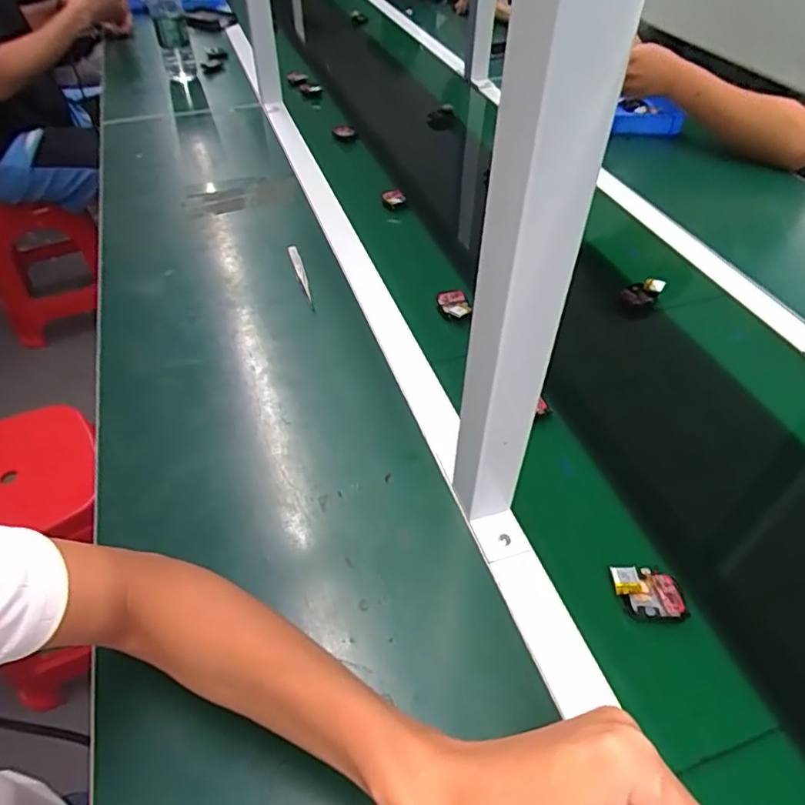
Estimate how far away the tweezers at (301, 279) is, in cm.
72.7
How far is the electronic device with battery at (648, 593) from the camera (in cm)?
44.4
